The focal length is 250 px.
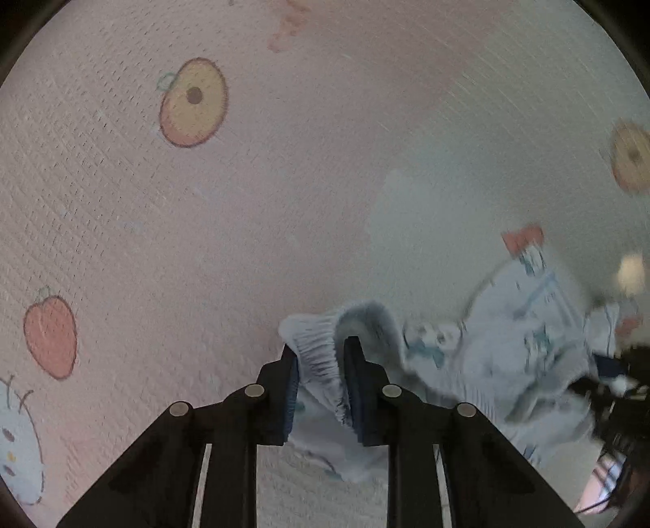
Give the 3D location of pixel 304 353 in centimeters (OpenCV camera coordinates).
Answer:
(-0.8, 3.2, 9.3)

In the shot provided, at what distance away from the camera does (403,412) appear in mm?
61

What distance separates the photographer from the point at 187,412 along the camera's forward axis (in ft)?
0.188

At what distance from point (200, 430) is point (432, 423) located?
0.221 feet

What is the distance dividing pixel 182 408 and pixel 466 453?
0.266 feet

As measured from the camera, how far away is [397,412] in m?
0.062

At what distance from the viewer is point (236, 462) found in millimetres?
44

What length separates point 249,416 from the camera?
0.196 feet

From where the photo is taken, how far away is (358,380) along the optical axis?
7.9 centimetres

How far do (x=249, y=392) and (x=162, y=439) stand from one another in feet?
0.106

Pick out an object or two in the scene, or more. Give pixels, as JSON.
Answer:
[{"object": "ribbed elastic waistband", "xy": [315, 351]}]

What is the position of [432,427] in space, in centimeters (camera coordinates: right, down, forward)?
(3.1, 4.4, 5.6)

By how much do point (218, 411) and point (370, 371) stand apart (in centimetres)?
5.4

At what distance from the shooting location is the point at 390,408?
0.216 ft

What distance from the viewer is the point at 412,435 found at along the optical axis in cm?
5.2
